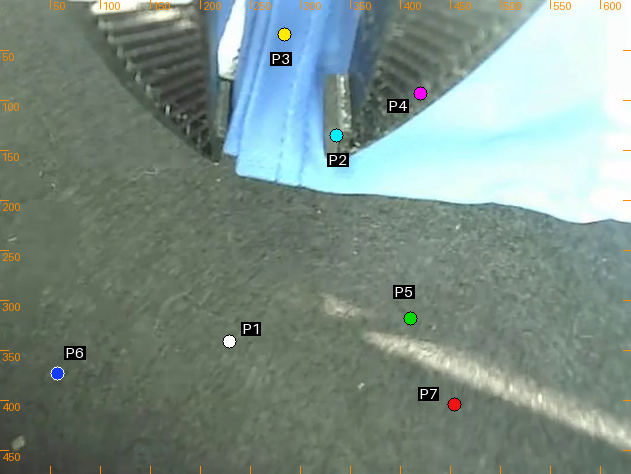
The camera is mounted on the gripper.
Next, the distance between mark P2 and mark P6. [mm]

About 96mm.

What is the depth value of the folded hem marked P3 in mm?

Depth: 131mm.

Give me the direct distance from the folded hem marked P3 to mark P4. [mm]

That's roughly 44mm.

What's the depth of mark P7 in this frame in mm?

Its depth is about 143mm.

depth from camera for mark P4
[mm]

Roughly 105mm from the viewpoint.

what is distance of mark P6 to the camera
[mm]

Around 142mm.

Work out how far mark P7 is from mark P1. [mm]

Looks like 62mm.

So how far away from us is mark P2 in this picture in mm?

Around 123mm.

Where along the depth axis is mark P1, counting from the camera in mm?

Around 143mm.

